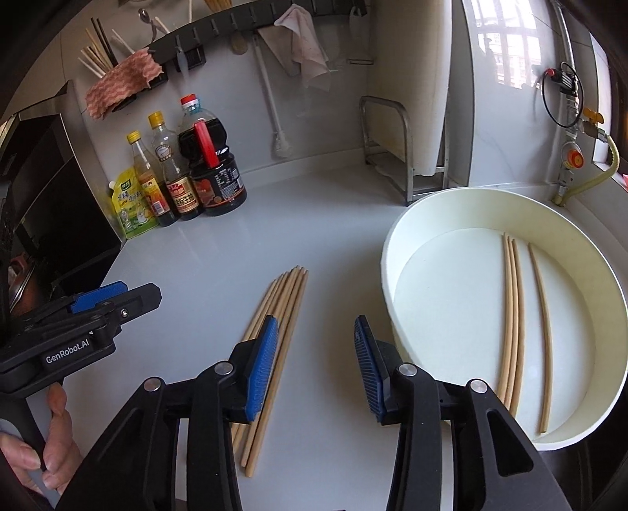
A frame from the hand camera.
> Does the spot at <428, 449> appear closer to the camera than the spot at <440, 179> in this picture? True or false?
true
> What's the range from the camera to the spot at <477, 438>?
43 mm
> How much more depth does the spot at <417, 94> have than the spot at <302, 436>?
77 mm
